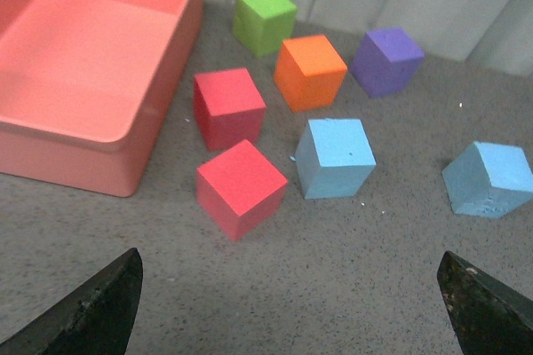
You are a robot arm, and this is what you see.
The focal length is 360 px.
**Question:** What is the forward (approach-axis) distance from the jaw tips to the smooth blue block located at 489,180?
**Answer:** Something like 24.0 cm.

**Question:** So is the salmon bin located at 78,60 left of the fingers, or right of them?
**Answer:** Left.

**Question:** quick check: the smooth blue block located at 489,180 left or right of the tool tip
**Answer:** My answer: right.

